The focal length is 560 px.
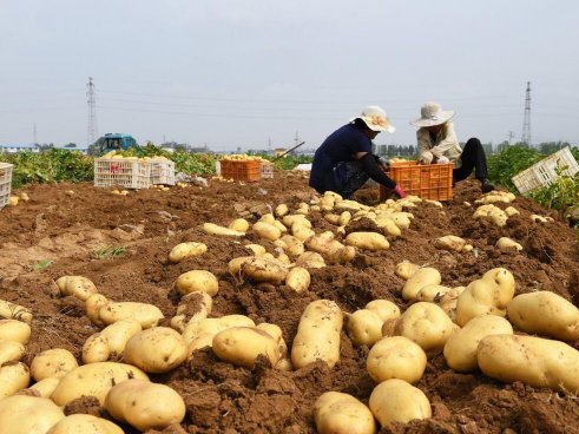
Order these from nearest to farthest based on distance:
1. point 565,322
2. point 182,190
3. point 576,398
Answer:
point 576,398 → point 565,322 → point 182,190

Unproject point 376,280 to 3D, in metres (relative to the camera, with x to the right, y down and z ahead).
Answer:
(0.54, 0.39, 3.47)

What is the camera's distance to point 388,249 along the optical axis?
4723 mm

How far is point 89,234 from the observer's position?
23.1 feet

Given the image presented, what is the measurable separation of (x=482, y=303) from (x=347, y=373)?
28.3 inches

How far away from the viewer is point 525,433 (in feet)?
5.69

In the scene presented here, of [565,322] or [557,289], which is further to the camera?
[557,289]

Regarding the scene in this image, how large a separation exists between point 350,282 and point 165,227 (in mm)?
4827

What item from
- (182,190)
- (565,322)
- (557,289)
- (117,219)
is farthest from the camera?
(182,190)

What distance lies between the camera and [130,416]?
1954 mm

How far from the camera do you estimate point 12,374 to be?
8.14 feet

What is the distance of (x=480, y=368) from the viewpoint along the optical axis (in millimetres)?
2117

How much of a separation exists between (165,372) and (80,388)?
0.37 m

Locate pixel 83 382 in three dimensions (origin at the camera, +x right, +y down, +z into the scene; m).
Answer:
(-0.82, 0.66, 2.24)

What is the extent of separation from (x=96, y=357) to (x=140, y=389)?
700 millimetres

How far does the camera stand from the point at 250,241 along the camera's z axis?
15.3ft

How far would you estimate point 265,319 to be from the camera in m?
3.11

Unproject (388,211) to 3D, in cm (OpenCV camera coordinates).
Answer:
(106, -6, 594)

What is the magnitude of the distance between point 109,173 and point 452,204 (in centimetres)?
773

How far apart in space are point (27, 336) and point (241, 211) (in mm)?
5946

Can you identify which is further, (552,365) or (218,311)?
(218,311)

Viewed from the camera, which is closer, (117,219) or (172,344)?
(172,344)

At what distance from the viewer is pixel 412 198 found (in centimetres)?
689
